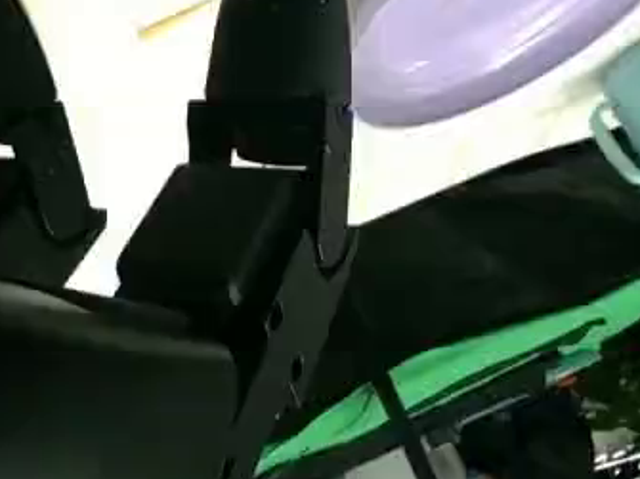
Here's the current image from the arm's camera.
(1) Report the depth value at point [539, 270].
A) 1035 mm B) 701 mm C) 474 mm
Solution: A
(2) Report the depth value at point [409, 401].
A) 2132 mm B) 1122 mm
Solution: B
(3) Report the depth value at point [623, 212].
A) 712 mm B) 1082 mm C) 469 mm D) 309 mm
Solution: B
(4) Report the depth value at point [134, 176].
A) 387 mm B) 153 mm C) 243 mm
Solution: A
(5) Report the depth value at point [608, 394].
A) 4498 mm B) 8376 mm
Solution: A
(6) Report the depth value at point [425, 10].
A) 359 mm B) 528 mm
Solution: A
